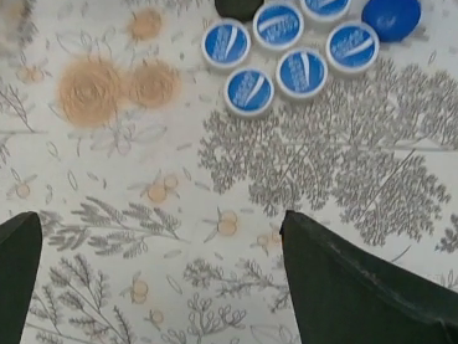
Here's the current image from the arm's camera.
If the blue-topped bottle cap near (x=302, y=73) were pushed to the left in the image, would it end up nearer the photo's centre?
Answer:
yes
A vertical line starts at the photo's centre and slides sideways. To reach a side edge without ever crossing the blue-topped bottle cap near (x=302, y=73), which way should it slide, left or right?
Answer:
left
